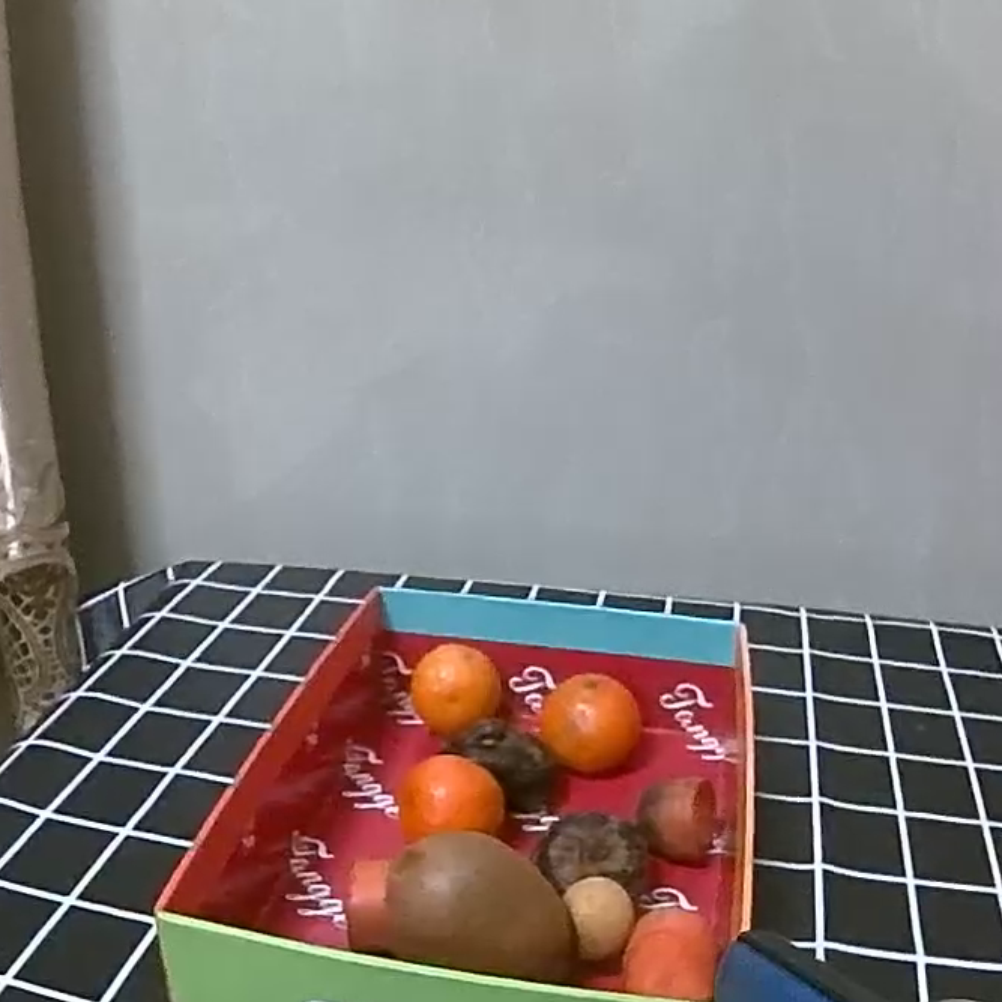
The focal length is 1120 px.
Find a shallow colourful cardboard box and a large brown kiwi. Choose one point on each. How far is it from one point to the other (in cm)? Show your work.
Shallow colourful cardboard box: at (265, 978), depth ~ 31.2 cm
Large brown kiwi: at (466, 903), depth ~ 32.7 cm
Difference across the image ~ 6.2 cm
Depth difference = 32.7 - 31.2 = 1.5 cm
Straight-line distance = sqrt(difference across the image**2 + depth difference**2) = sqrt(6.2**2 + 1.5**2) = 6.4 cm
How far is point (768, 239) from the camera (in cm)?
56.2
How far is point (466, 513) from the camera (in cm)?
69.3
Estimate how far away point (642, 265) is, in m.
0.59
